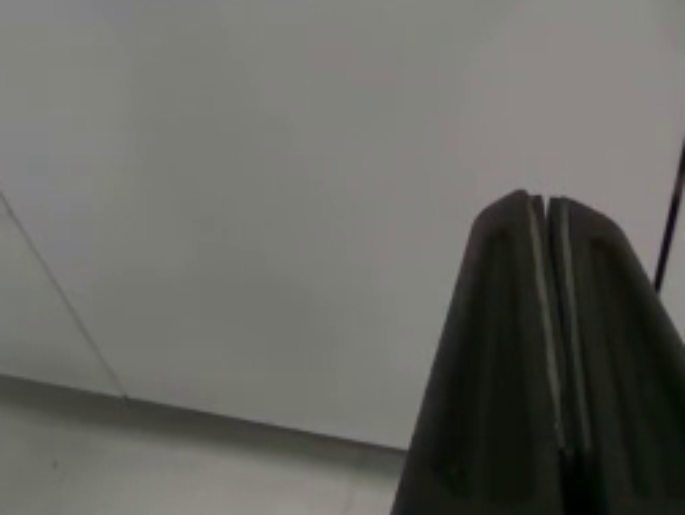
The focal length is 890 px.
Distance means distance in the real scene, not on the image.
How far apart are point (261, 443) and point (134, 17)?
484mm

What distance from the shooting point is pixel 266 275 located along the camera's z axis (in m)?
0.582

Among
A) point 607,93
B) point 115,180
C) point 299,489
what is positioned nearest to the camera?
point 607,93

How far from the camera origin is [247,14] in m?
0.421

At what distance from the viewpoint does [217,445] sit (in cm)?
83.7

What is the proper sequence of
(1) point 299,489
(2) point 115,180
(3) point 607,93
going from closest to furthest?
1. (3) point 607,93
2. (2) point 115,180
3. (1) point 299,489

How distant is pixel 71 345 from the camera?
2.367 feet

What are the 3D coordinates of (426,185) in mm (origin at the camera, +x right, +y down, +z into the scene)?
(46, -38, 478)

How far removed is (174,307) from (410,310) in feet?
0.560

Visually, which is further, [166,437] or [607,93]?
[166,437]

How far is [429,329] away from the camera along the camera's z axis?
0.582 m

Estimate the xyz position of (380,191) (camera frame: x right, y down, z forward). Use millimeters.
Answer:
(22, -36, 491)

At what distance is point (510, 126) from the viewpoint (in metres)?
0.430

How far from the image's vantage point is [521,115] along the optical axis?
0.424 metres

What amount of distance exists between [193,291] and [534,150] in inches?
10.80

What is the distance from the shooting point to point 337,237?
0.534 metres

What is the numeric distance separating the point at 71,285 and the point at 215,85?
0.249 m

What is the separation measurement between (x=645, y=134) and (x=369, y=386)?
0.319 meters

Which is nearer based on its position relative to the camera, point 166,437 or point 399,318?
point 399,318

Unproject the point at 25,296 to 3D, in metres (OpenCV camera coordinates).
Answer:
(-0.222, 0.028, 0.680)

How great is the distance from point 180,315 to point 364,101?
26.5cm

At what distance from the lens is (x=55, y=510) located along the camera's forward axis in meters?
0.819

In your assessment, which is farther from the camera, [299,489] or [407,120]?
[299,489]
